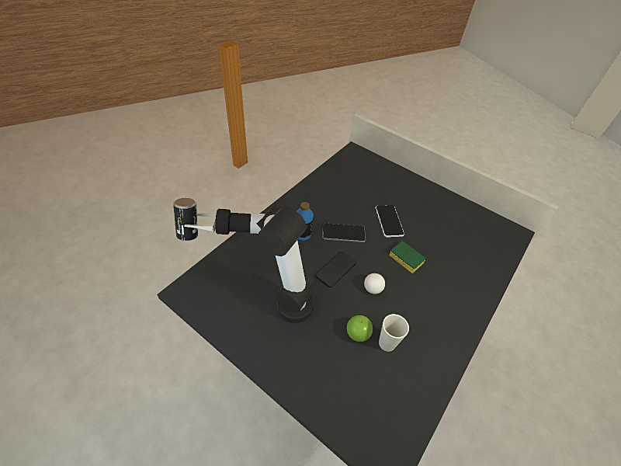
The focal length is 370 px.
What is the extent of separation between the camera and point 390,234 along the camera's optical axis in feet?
4.53

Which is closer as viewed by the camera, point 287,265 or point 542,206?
point 287,265

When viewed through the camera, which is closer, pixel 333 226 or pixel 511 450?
pixel 333 226

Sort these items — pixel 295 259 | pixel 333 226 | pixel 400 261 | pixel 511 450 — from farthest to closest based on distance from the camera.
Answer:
1. pixel 511 450
2. pixel 333 226
3. pixel 400 261
4. pixel 295 259

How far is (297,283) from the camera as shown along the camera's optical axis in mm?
1028

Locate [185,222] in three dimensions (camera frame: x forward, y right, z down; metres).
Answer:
(1.127, -0.377, -0.032)

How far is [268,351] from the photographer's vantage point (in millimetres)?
1072

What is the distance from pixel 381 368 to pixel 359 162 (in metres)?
0.92

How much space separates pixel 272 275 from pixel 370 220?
1.469ft

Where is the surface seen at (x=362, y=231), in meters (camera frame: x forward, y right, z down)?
(1.383, 0.194, -0.004)

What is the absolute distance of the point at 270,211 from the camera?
1.18m

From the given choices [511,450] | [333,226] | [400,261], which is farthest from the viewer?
[511,450]

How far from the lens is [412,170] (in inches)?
64.54

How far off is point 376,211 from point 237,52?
54.84 inches

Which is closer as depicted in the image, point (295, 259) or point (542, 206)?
point (295, 259)

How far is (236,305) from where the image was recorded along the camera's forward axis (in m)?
1.16

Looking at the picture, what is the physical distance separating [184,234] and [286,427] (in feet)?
3.37

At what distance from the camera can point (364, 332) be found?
1062 mm

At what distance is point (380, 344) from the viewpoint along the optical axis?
1089 mm

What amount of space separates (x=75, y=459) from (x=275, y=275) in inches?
46.52

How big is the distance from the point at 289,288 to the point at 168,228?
155.8 cm

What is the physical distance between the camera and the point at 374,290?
1.18 m

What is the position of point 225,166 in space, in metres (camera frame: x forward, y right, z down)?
(2.763, -0.630, -0.492)
